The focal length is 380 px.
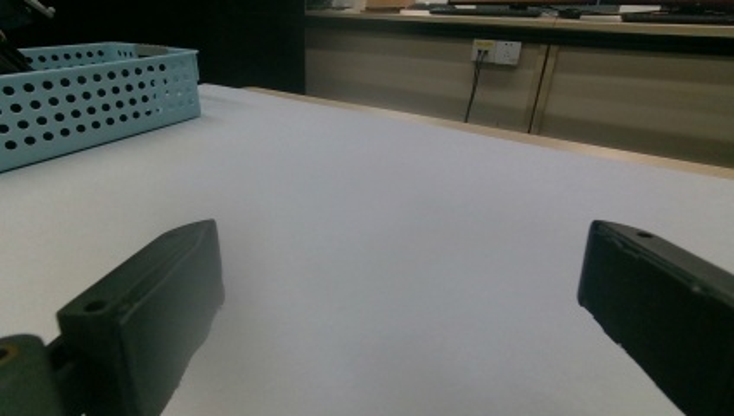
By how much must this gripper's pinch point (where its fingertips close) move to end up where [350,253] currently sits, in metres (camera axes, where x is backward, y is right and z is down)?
(-0.137, -0.019, 0.024)

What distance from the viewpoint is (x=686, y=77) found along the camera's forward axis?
115.8 centimetres

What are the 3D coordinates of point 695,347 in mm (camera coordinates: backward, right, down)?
(-64, 56, 24)

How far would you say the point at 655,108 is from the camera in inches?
48.32

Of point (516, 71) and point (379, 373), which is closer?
point (379, 373)

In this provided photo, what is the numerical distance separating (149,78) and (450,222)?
0.385m

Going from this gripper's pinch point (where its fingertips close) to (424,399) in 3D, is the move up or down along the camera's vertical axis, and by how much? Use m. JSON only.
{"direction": "down", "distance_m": 0.076}

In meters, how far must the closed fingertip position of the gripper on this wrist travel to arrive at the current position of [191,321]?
0.060

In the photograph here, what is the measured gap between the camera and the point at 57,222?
27.8cm

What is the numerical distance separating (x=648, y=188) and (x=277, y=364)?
0.346m

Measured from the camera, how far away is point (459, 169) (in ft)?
1.208

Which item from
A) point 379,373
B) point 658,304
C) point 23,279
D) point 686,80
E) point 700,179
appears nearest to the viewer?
point 658,304

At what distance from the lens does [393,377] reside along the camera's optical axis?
171 millimetres

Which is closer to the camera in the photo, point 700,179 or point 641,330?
point 641,330

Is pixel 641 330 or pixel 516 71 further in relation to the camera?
pixel 516 71

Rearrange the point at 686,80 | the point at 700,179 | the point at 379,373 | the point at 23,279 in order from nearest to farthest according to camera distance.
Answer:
the point at 379,373
the point at 23,279
the point at 700,179
the point at 686,80

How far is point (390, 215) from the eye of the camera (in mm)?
291

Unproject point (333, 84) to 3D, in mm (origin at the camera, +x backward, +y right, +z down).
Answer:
(-1778, -157, -583)

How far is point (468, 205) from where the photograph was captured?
12.04 inches

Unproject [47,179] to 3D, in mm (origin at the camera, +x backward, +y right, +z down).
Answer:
(-339, -289, -25)

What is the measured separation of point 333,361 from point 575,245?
186mm

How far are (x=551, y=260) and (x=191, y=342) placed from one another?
0.230m

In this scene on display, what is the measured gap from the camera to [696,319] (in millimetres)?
63

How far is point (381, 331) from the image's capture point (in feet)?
0.634

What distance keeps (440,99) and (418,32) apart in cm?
27.7

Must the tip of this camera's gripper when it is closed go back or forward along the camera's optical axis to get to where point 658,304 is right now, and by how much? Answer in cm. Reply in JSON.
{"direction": "back", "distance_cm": 4.2}

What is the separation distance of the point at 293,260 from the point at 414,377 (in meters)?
0.108
